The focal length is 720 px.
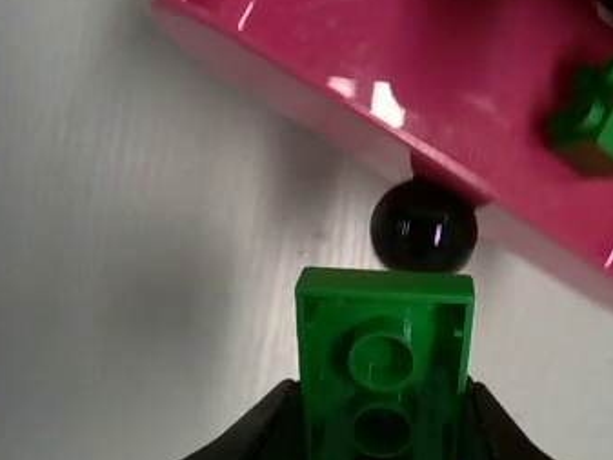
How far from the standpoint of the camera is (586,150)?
8.05 inches

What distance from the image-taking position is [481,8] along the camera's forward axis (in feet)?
0.719

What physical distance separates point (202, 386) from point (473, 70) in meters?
0.158

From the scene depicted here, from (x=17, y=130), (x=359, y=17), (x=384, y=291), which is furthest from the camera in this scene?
(x=17, y=130)

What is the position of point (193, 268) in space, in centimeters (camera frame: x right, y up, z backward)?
(-4.2, -1.5, -28.3)

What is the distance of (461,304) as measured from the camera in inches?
4.85

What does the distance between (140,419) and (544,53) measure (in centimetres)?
19.8

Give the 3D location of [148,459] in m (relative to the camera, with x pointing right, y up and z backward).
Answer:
(-0.062, -0.090, -0.282)

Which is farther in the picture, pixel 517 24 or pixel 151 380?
pixel 151 380

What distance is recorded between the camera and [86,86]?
27.6 centimetres

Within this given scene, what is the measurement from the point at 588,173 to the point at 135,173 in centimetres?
16.2

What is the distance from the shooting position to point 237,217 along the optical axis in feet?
0.936

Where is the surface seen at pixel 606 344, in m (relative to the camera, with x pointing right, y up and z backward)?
(0.140, -0.053, -0.313)

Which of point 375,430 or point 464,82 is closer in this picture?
point 375,430

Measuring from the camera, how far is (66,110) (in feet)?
0.902

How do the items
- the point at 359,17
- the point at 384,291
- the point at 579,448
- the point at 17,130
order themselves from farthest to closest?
the point at 579,448 > the point at 17,130 > the point at 359,17 > the point at 384,291

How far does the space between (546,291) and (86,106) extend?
0.657 feet

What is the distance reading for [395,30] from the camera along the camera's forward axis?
8.50 inches

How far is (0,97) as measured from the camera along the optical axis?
0.271m

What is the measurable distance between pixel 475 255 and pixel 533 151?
86mm

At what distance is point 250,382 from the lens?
0.287 metres

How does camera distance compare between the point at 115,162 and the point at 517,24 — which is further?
the point at 115,162

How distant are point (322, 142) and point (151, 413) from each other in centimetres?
12.5
